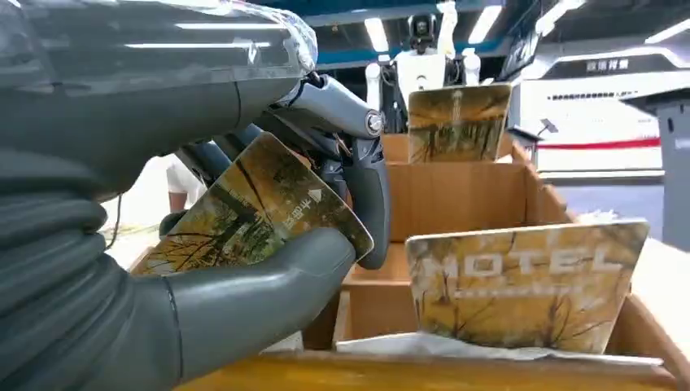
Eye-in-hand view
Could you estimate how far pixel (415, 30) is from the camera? I'd estimate 203 centimeters.
